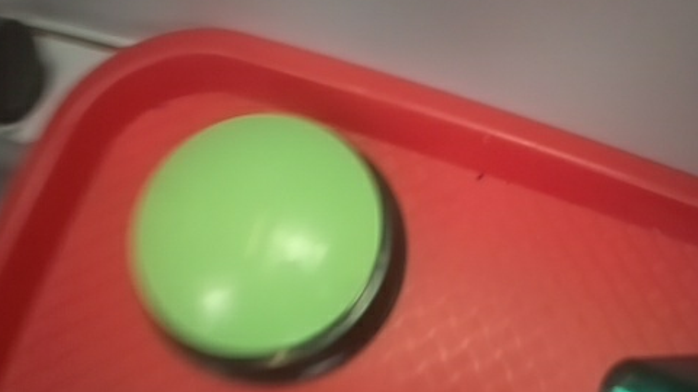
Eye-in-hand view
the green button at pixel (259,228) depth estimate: 5.1 in
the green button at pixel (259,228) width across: 2.8 in
